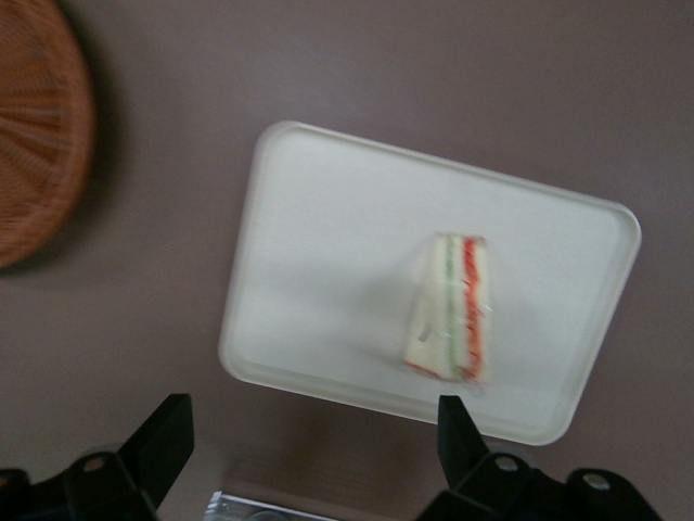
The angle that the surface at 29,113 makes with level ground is 3 degrees.
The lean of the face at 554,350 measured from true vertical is 90 degrees.
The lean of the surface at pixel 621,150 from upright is 90 degrees.
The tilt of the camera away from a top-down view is 11 degrees.
